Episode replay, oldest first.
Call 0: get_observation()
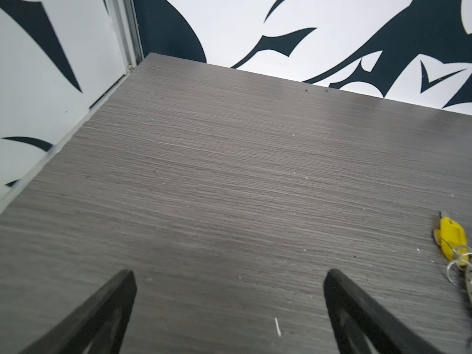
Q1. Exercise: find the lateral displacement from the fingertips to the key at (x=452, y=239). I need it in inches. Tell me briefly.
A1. The side-to-side move that centers the gripper on the key at (x=452, y=239) is 9.1 in right.

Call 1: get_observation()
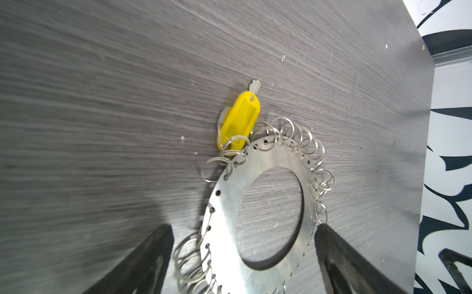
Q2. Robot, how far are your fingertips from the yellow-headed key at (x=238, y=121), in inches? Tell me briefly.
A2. From the end effector fingertips to the yellow-headed key at (x=238, y=121) it is 2.7 in.

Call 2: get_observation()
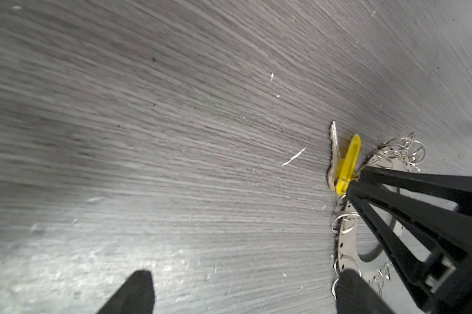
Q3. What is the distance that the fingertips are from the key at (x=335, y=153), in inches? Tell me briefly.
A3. The key at (x=335, y=153) sits 5.9 in from the gripper's fingertips.

